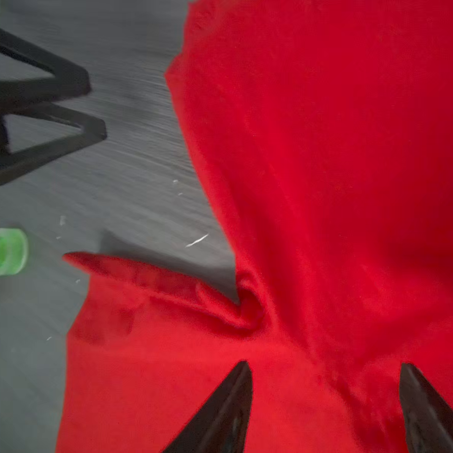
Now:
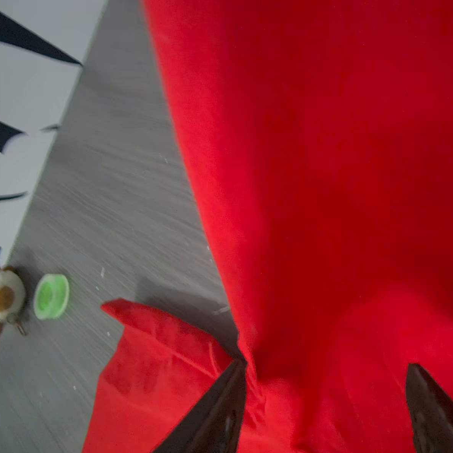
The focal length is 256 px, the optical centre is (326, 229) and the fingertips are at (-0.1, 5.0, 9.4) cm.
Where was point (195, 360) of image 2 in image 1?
[180, 297]
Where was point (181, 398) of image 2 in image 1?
[165, 332]
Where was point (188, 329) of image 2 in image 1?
[168, 273]
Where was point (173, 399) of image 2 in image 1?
[156, 336]
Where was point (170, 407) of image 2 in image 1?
[154, 344]
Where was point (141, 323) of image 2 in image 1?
[113, 270]
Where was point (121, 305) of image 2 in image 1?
[87, 255]
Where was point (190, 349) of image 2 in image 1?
[173, 288]
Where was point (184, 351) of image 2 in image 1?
[165, 290]
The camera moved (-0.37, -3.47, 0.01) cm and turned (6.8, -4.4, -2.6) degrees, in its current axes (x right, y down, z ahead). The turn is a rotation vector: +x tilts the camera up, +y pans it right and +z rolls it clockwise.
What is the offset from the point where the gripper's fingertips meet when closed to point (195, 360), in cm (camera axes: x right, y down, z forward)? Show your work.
Same point in image 1: (180, 297)
Lens distortion: small, but non-square pixels can throw off triangulation
Depth by eye ≈ 19.8 cm
Right of the camera ≈ -10.1 cm
Down from the camera ≈ 9.5 cm
Offset = (right, down, depth) − fingertips = (-10.1, 9.5, 19.8) − (-0.1, 5.0, 9.4) = (-10.0, 4.5, 10.4) cm
If I closed now, would that point be between the fingertips? no
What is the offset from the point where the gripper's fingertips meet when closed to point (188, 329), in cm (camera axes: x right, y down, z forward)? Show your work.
Same point in image 1: (168, 273)
Lens distortion: small, but non-square pixels can throw off triangulation
Depth by eye ≈ 21.5 cm
Right of the camera ≈ -11.6 cm
Down from the camera ≈ 7.8 cm
Offset = (right, down, depth) − fingertips = (-11.6, 7.8, 21.5) − (-0.1, 5.0, 9.4) = (-11.5, 2.8, 12.1) cm
If I closed now, would that point be between the fingertips? no
